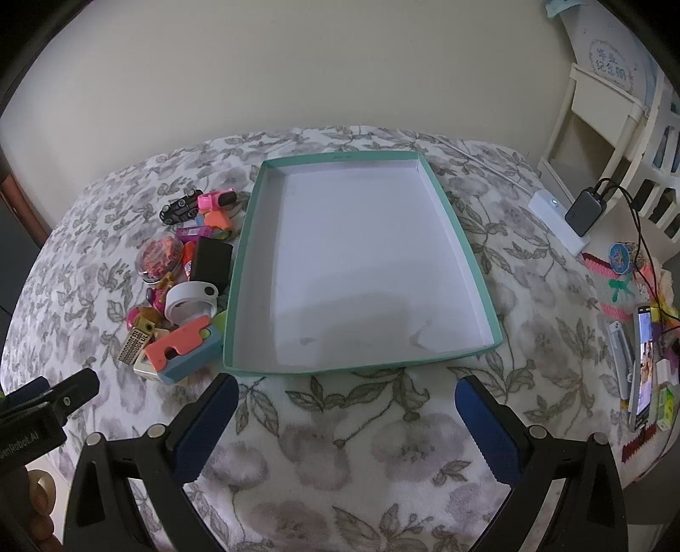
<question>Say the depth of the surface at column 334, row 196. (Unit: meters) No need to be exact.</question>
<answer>0.32m.</answer>
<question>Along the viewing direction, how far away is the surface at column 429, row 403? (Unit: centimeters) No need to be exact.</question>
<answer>20cm.</answer>
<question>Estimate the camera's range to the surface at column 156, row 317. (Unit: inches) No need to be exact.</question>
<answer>9in.</answer>
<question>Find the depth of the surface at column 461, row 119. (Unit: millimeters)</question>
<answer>402mm.</answer>
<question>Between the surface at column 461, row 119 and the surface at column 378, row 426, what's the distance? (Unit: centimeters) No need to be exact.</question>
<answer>56cm.</answer>
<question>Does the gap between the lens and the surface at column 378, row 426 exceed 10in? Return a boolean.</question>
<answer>False</answer>
